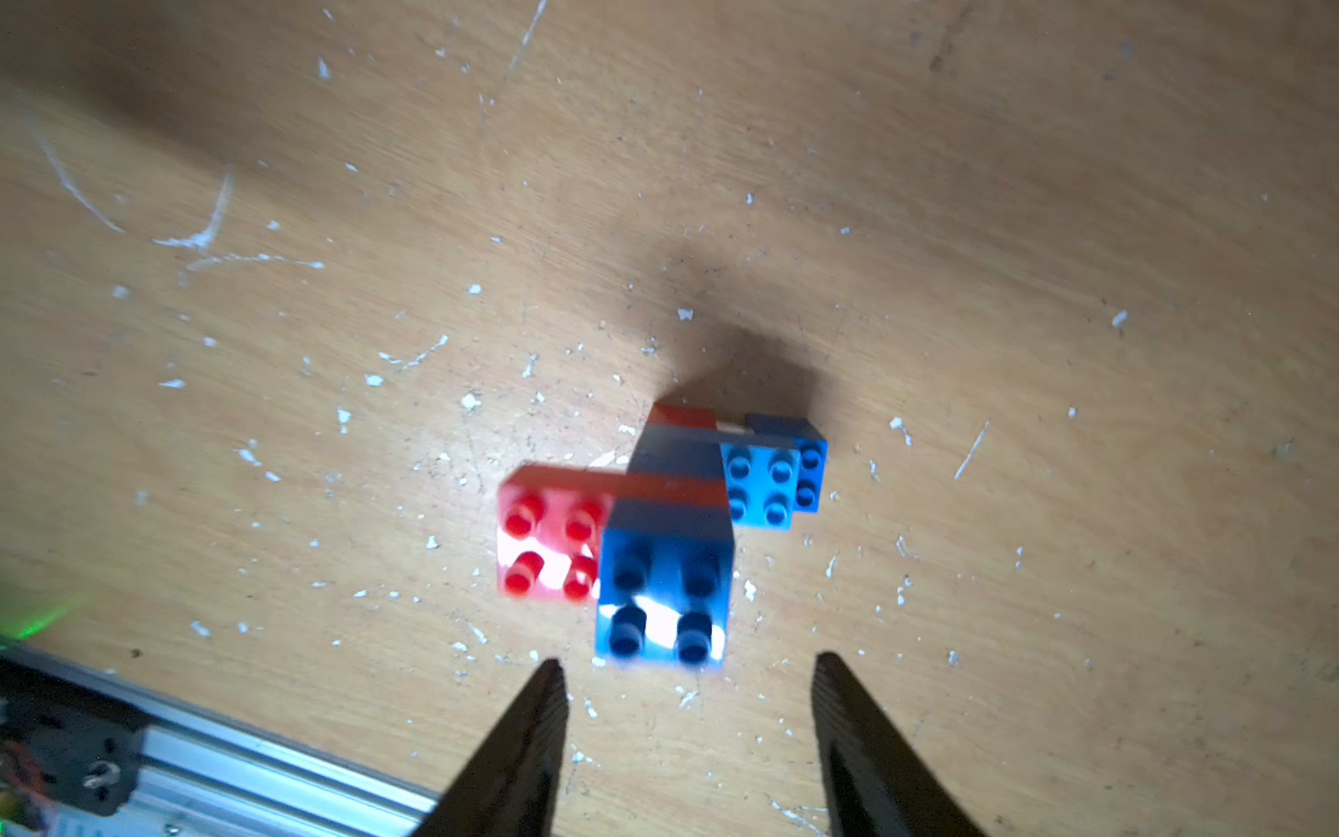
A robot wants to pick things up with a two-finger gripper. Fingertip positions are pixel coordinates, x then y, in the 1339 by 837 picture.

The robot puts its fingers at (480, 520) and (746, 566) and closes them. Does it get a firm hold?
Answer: Yes

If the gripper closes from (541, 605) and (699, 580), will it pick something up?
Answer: No

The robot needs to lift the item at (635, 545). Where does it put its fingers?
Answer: [[463, 540], [769, 535]]

